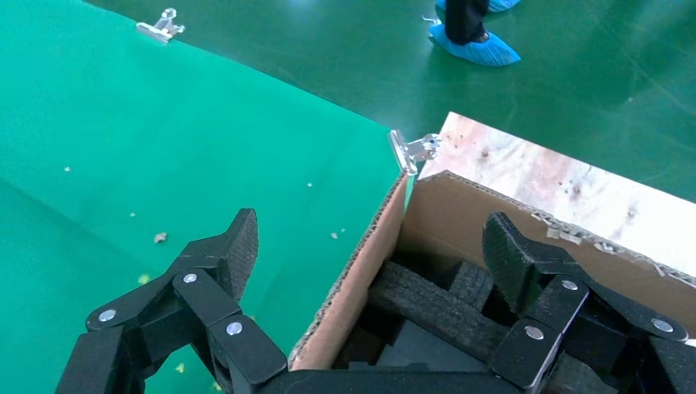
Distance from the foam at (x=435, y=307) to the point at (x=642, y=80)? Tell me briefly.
~48.3 cm
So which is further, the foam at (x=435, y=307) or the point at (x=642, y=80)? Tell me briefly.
The point at (x=642, y=80).
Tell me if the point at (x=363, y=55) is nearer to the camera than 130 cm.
Yes.
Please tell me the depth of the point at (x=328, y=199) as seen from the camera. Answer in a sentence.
I'd estimate 50.3 cm.
